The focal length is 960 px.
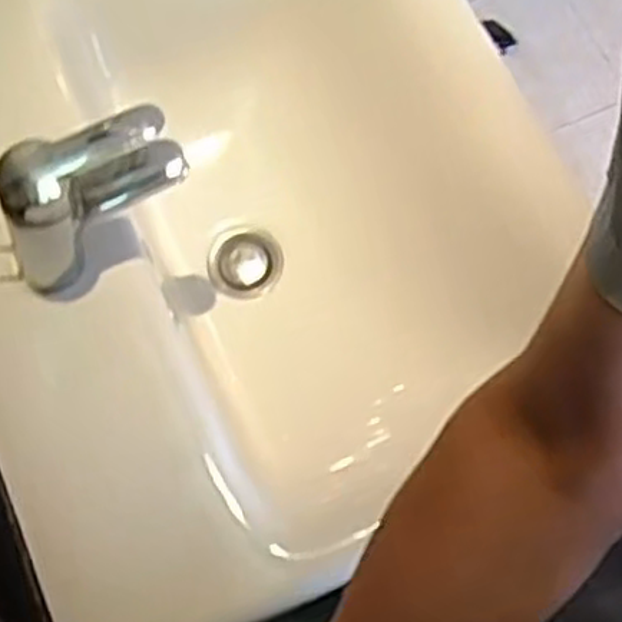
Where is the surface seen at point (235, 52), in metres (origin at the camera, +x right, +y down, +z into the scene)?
(-0.064, -0.222, 0.821)

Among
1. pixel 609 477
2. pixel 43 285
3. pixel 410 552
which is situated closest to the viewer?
pixel 609 477

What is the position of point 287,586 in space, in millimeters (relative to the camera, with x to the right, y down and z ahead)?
(-15, 175, 609)

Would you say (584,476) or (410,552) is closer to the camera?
(584,476)

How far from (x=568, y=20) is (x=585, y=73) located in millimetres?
114

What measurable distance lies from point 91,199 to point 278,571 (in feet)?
0.880

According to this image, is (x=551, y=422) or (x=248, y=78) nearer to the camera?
(x=551, y=422)

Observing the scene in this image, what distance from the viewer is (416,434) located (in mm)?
686

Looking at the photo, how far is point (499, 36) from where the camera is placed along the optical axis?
5.523ft

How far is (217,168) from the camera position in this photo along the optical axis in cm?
83.7

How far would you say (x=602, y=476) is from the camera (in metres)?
0.378

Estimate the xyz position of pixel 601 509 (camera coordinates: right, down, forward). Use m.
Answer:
(0.120, 0.082, 0.391)

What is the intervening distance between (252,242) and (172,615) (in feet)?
1.089

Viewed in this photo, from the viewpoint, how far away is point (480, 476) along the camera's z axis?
41.0 centimetres

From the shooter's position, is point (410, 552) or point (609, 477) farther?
point (410, 552)

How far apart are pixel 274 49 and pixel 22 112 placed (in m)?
0.217

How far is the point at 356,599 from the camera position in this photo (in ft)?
1.402

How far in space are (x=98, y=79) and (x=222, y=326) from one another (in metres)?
0.226

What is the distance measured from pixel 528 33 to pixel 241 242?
1068 millimetres

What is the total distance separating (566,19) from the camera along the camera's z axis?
5.502 ft

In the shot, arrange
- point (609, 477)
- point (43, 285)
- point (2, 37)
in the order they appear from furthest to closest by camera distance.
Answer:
point (2, 37), point (43, 285), point (609, 477)

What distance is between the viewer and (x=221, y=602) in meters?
0.599

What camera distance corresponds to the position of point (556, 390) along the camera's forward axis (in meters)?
0.376
